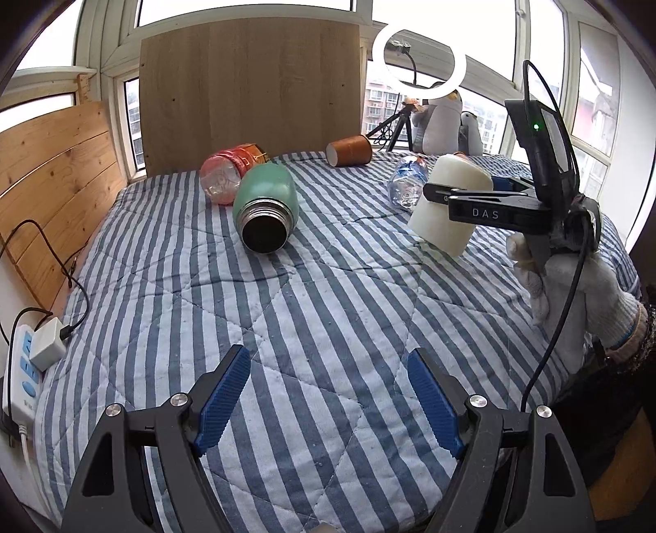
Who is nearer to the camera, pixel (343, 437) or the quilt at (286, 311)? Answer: Pixel (343, 437).
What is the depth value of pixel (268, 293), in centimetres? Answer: 22.8 cm.
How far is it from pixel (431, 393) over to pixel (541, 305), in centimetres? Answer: 19.4 cm.
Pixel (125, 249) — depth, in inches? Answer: 10.6 in.
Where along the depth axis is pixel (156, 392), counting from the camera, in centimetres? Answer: 14.3 cm.
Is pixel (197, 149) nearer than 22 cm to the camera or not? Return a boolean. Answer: False
